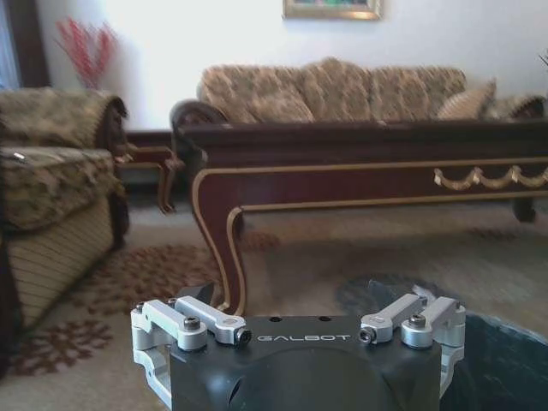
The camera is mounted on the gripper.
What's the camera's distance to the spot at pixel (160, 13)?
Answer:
roughly 254.7 cm
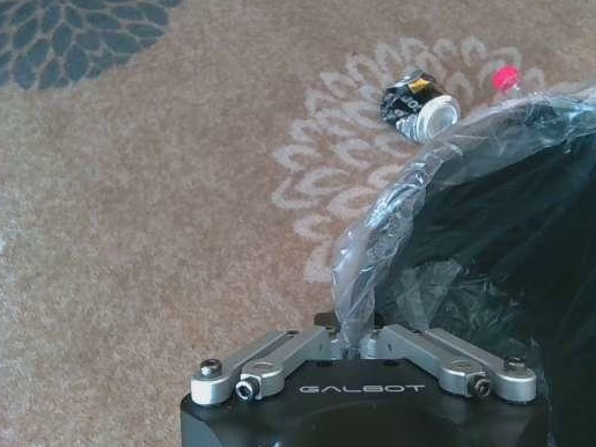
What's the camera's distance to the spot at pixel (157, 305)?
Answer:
roughly 49.0 cm
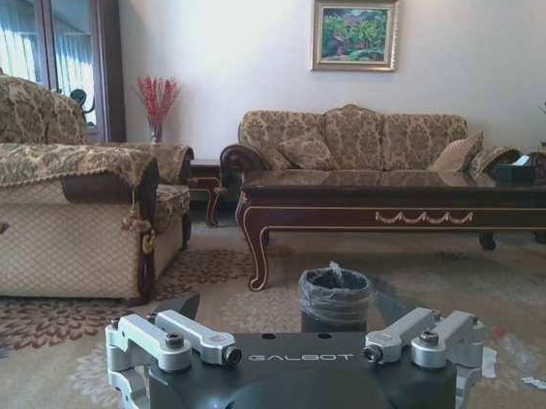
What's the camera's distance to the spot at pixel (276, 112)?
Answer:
roughly 346.7 cm
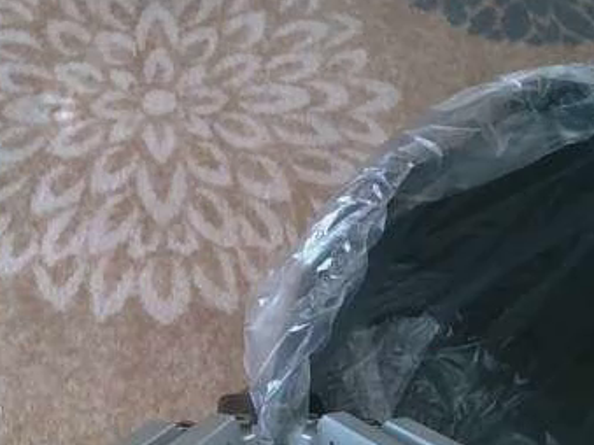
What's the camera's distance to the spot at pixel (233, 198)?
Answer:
roughly 60.2 cm
